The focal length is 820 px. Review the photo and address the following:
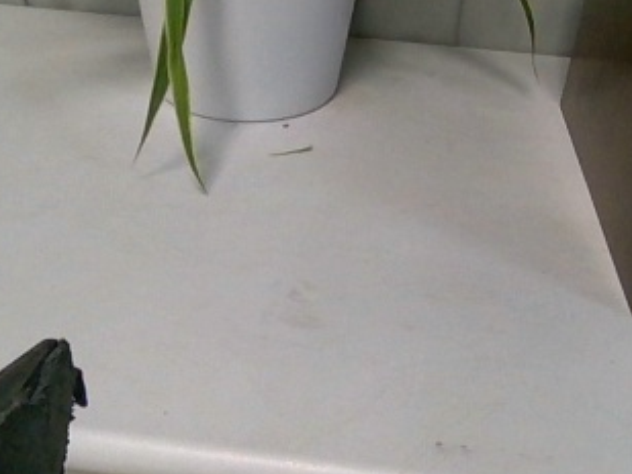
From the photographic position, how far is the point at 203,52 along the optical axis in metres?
0.530

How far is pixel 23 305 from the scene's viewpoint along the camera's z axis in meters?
0.405

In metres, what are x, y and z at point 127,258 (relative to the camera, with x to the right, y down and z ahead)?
(-0.100, 0.011, 0.439)

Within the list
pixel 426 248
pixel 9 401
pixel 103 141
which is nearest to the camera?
pixel 9 401

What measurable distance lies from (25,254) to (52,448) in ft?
1.207

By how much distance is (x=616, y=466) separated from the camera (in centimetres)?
33.8

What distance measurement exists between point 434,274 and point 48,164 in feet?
0.825

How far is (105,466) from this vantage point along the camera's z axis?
0.338 metres

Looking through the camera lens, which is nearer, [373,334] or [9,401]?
[9,401]

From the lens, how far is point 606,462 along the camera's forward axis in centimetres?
34.0

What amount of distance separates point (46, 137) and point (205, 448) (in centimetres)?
28.5

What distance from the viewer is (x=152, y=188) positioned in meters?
0.497

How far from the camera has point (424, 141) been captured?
0.563m

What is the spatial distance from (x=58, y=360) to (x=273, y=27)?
0.453 metres

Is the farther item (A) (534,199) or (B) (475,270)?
(A) (534,199)

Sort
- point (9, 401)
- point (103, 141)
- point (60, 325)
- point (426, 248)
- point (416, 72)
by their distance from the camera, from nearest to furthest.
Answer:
point (9, 401)
point (60, 325)
point (426, 248)
point (103, 141)
point (416, 72)

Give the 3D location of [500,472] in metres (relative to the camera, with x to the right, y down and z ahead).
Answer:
(0.075, 0.096, 0.334)

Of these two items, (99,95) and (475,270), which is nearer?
(475,270)

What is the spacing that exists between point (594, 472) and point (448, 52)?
44.4cm

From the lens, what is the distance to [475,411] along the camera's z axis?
1.183 ft

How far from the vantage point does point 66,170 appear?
507 millimetres

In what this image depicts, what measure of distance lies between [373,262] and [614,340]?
0.427 feet

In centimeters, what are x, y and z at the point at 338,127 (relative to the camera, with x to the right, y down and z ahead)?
(1.6, -7.7, 57.2)
